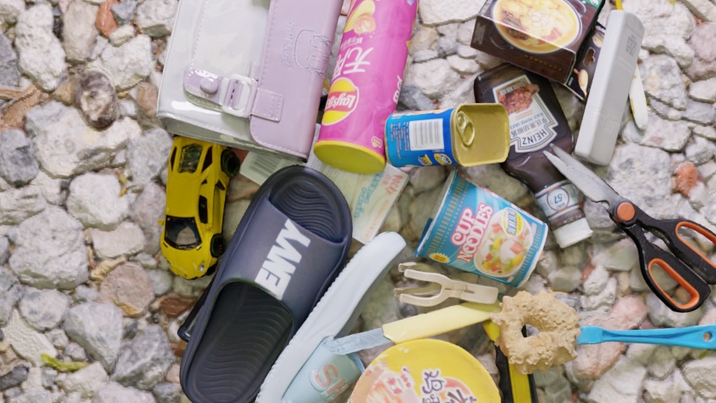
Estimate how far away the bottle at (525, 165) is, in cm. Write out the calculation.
Edge pixels: (502, 64), (575, 244)
Physical size across the view ≈ 19.8 cm
Apparent size = √((575 - 502)² + (244 - 64)²) = 194 px
Focal length ≈ 780 px
Distance from the camera = focal length × physical size / apparent size = 780 × 19.8 / 194 = 79.6 cm
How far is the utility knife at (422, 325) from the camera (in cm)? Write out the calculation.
Edge pixels: (329, 350), (498, 307)
Physical size across the view ≈ 16.8 cm
Apparent size = √((498 - 329)² + (350 - 307)²) = 174 px
Distance from the camera = focal length × physical size / apparent size = 780 × 16.8 / 174 = 75.3 cm
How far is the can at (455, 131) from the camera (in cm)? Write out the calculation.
Edge pixels: (385, 145), (509, 130)
Physical size across the view ≈ 12.1 cm
Apparent size = √((509 - 385)² + (145 - 130)²) = 125 px
Distance from the camera = focal length × physical size / apparent size = 780 × 12.1 / 125 = 75.5 cm
